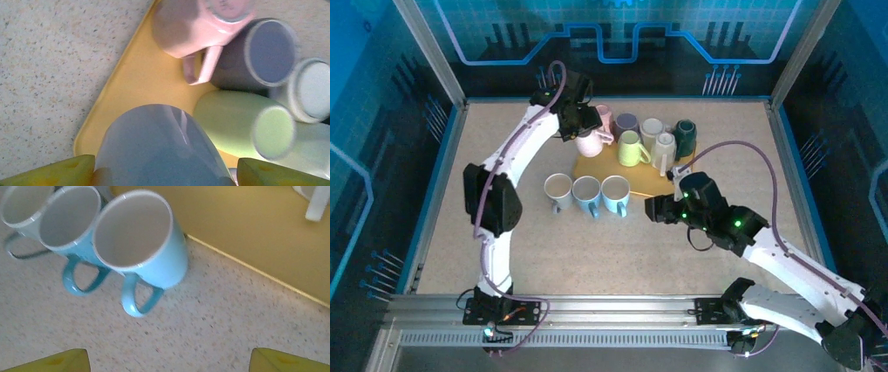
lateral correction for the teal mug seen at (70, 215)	Left
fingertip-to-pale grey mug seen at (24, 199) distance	33 cm
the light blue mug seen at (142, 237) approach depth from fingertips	21 cm
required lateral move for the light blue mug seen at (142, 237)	Left
